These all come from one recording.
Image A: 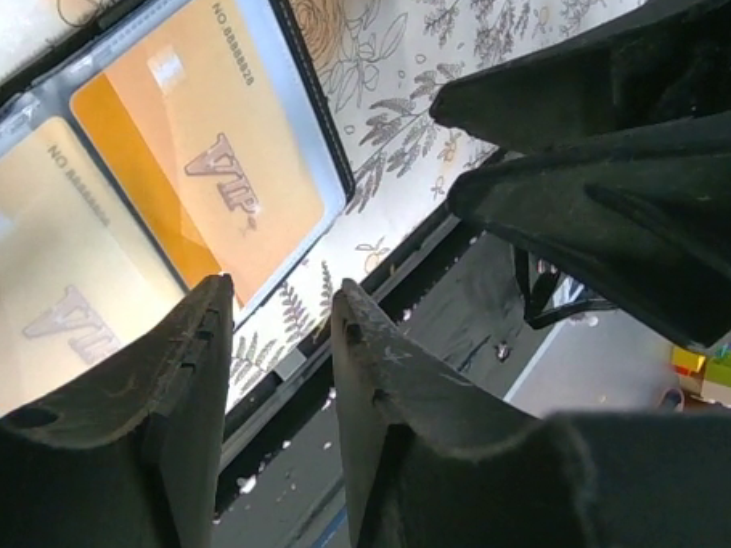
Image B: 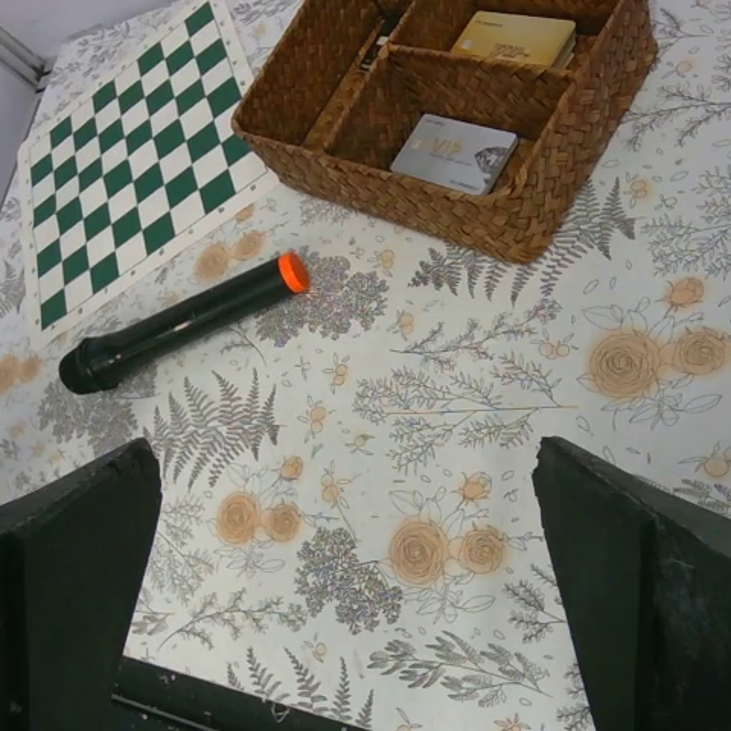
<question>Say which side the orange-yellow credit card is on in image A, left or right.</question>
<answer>left</answer>
